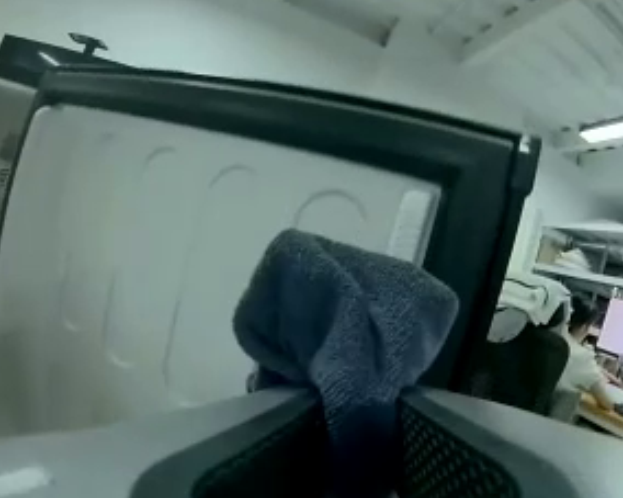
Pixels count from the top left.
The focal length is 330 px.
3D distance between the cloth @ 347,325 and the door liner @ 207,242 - 0.11 m
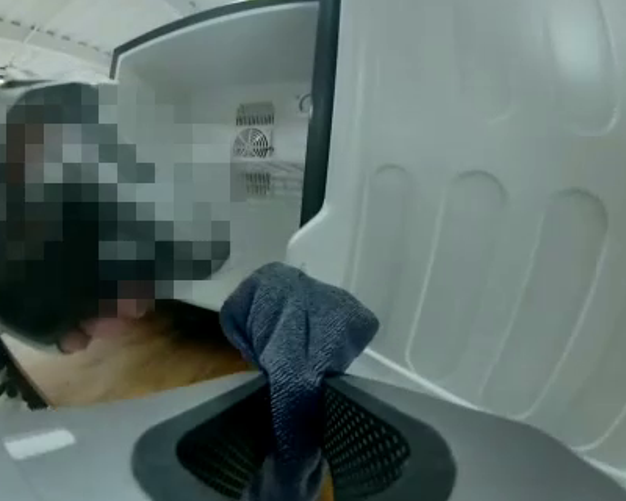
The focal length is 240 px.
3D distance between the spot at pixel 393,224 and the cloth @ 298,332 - 0.11 m
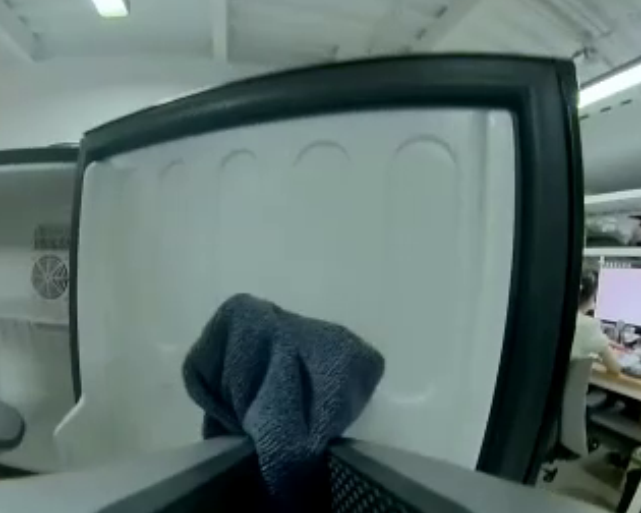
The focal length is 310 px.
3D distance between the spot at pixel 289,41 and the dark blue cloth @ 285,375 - 2.88 m
